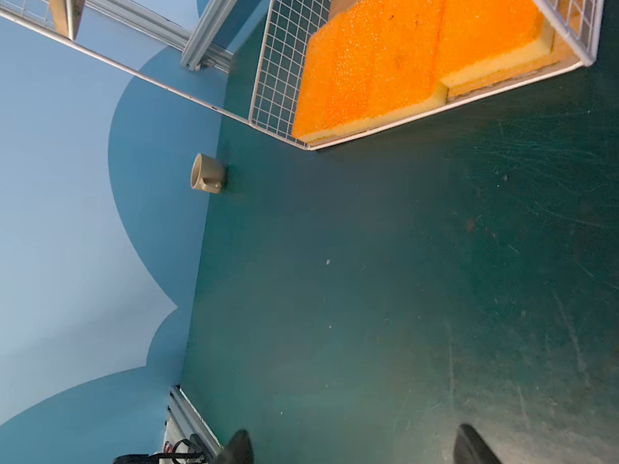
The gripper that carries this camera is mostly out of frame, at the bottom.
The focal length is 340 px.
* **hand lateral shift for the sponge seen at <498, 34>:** right 9 centimetres
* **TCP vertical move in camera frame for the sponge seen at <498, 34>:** up
